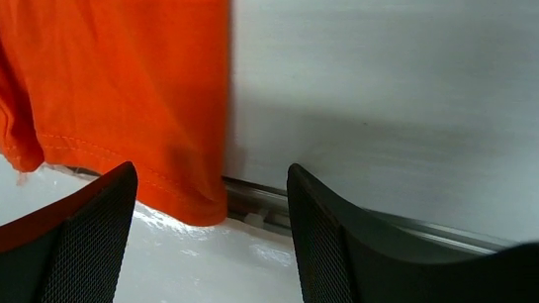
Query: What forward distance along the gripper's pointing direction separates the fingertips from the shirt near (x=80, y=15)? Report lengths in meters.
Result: It's 0.047 m.
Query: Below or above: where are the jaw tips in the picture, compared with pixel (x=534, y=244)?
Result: In the picture, the jaw tips are above pixel (x=534, y=244).
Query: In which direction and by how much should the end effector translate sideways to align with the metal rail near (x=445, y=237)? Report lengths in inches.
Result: About 3.2 in to the right, I think.
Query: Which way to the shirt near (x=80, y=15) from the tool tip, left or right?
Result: Left, as far as I can tell.
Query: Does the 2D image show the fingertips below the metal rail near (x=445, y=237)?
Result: No.
